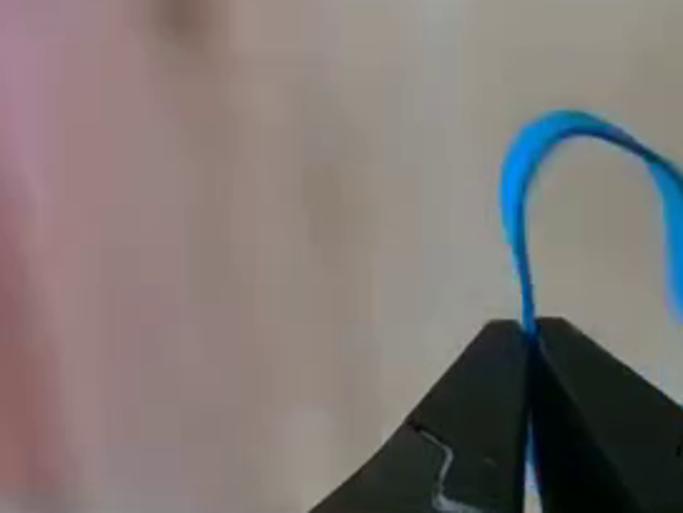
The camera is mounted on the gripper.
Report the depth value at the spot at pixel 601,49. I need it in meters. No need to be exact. It's 0.16 m away.
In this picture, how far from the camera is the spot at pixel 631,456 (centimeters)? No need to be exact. Close to 7 cm.
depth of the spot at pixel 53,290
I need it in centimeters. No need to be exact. Looks like 23 cm.
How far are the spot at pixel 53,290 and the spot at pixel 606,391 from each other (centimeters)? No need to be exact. Roughly 18 cm.
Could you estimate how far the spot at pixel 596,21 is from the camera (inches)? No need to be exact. Its depth is about 6 in.
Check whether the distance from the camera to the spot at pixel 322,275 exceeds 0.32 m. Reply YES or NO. NO
